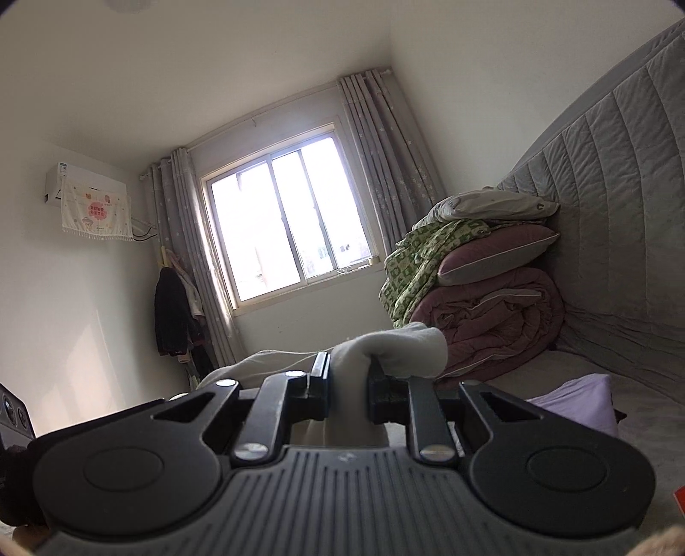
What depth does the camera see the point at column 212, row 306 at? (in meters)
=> 2.564 meters
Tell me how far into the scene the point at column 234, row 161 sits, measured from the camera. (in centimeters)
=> 265.3 centimeters
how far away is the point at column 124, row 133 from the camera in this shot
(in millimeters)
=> 1967 millimeters
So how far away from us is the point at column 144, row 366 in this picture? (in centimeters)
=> 217.5 centimeters
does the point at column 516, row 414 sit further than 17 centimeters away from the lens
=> no
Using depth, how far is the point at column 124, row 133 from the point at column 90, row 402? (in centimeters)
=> 210.4 centimeters
